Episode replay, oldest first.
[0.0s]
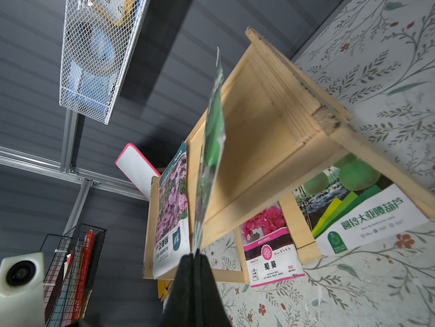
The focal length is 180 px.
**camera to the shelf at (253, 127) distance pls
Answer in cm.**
About 18.6 centimetres.

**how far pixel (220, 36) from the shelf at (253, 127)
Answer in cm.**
36.8 centimetres or so.

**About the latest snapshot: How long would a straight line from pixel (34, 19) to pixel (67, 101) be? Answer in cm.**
Straight line: 17.7 centimetres.

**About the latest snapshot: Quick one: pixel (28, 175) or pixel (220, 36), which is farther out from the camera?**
pixel (28, 175)

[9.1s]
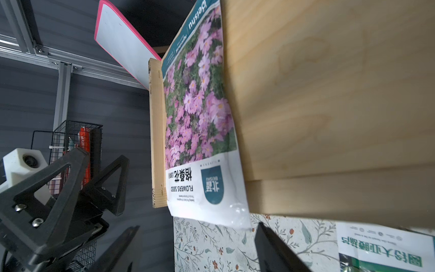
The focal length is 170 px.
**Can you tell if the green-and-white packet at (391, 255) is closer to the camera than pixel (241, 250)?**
yep

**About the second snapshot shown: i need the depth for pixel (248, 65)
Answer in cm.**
It's 11.2 centimetres away.

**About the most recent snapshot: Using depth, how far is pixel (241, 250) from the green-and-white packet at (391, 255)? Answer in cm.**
Straight line: 24.3 centimetres.

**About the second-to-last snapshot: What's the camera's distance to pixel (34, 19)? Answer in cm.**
Close to 35.4 centimetres.

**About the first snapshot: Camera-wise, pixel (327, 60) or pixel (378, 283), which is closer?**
Pixel (378, 283) is nearer the lens.

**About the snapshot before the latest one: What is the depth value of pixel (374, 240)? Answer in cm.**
Approximately 24.8 centimetres.

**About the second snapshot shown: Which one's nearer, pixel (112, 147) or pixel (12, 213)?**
Looks like pixel (12, 213).

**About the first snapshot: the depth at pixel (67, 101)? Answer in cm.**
Estimated at 38.5 centimetres.

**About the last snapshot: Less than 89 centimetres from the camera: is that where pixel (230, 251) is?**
yep

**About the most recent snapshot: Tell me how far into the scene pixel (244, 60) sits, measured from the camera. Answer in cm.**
Approximately 11.4 centimetres.

